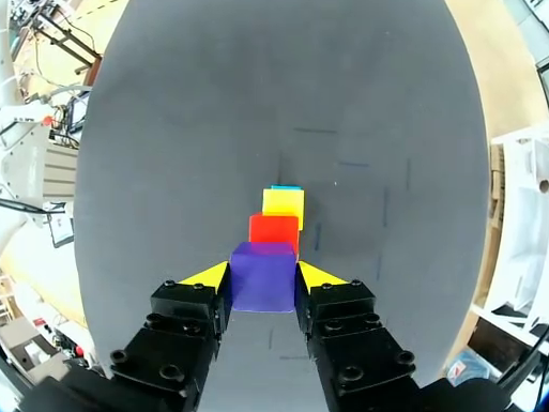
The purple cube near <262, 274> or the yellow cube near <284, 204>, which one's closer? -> purple cube
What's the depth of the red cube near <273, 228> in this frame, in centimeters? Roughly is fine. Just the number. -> 14
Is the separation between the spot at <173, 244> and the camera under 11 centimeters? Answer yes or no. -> no
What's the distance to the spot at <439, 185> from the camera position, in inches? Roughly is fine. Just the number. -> 10
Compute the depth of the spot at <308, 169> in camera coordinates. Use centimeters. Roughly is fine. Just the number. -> 25
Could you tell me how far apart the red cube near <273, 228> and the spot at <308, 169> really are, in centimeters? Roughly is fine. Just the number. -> 13
